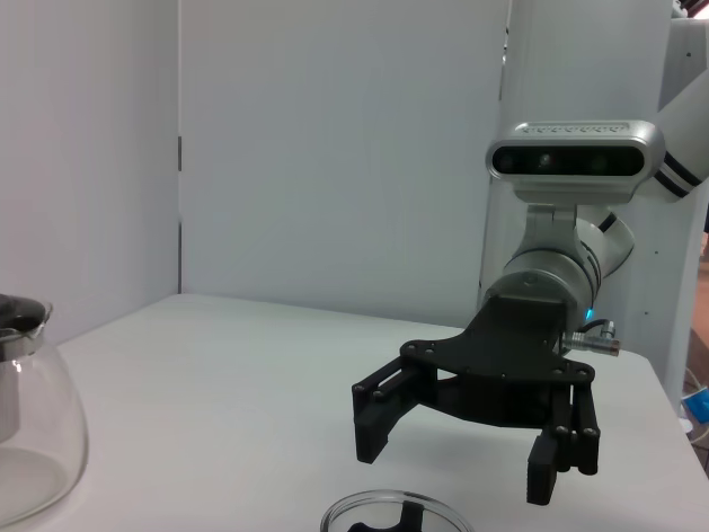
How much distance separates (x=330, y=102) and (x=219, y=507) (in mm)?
562

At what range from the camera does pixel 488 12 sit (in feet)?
2.664

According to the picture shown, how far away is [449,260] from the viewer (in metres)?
0.873

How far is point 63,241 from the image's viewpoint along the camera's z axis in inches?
27.24

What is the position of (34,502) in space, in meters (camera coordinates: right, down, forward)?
(-0.189, 0.140, 0.408)

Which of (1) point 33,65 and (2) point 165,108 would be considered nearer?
(1) point 33,65

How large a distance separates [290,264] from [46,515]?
530mm

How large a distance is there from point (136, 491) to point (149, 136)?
501 mm

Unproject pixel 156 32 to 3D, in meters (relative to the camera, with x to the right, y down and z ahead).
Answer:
(-0.234, -0.277, 0.818)

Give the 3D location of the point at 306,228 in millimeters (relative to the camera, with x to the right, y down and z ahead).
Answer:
(-63, -49, 894)

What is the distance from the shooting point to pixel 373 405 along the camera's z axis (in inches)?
13.31

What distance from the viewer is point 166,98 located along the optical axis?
0.855 m

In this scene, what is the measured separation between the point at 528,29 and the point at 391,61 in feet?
0.531

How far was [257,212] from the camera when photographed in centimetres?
90.0

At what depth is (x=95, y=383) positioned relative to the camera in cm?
60.8

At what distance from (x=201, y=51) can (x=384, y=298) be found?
1.283 feet

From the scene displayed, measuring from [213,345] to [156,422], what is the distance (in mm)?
191

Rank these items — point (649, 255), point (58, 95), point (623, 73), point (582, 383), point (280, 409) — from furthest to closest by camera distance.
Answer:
point (649, 255), point (623, 73), point (58, 95), point (280, 409), point (582, 383)

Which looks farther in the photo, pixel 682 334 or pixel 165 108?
pixel 682 334

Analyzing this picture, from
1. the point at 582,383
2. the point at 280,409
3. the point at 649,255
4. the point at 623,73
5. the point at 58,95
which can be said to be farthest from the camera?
the point at 649,255

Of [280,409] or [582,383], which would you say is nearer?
[582,383]

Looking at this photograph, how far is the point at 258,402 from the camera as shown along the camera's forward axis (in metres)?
0.587

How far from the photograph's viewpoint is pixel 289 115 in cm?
86.9
